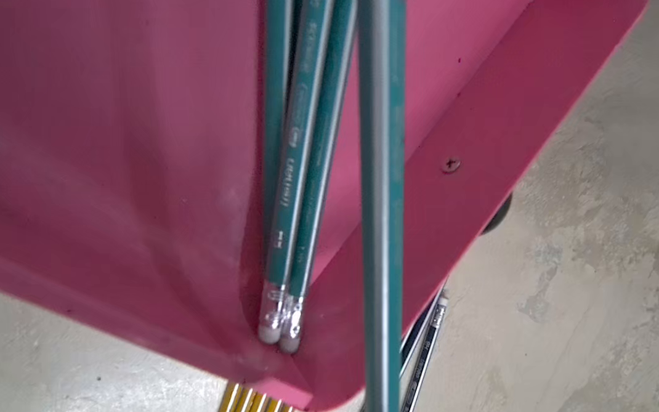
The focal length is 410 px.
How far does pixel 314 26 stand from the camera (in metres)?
0.107

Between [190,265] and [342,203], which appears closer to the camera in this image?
[190,265]

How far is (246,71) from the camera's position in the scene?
111 millimetres

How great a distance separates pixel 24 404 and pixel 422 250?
204 mm

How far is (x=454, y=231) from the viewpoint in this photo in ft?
0.392

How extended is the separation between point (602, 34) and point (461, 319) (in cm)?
18.8

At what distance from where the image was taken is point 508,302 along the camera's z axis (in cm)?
27.4

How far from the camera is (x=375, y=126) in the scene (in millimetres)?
62

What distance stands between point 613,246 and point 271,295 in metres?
0.295

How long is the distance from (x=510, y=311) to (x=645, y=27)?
212mm

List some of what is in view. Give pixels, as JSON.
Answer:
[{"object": "pink drawer", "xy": [70, 82]}]

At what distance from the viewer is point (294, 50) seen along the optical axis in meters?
0.111

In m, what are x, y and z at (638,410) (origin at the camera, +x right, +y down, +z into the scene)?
(0.286, 0.177, 0.329)

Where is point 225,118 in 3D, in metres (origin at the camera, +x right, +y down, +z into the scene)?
(-0.025, -0.020, 0.111)

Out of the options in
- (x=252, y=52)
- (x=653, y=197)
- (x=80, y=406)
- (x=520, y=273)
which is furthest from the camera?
(x=653, y=197)

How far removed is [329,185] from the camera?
0.129 m

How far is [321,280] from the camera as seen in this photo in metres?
0.140

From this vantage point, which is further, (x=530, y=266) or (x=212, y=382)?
(x=530, y=266)
